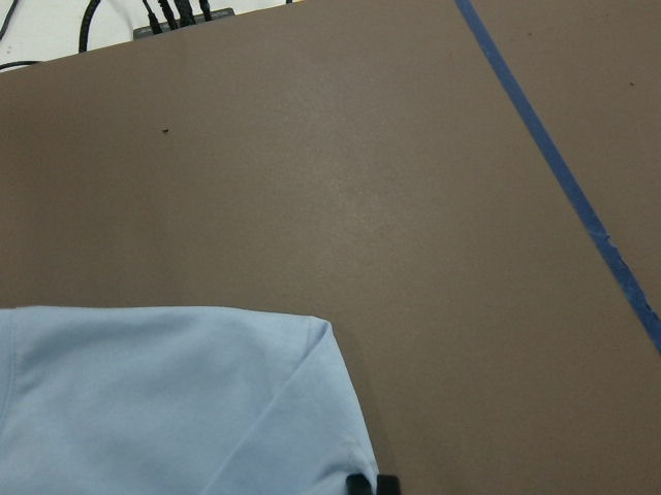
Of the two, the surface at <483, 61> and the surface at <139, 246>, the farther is the surface at <483, 61>.
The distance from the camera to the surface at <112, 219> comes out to 267 millimeters.
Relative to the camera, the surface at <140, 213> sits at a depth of 269 millimeters.
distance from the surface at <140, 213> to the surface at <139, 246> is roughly 20 millimeters
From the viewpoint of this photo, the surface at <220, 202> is 272 millimeters away.
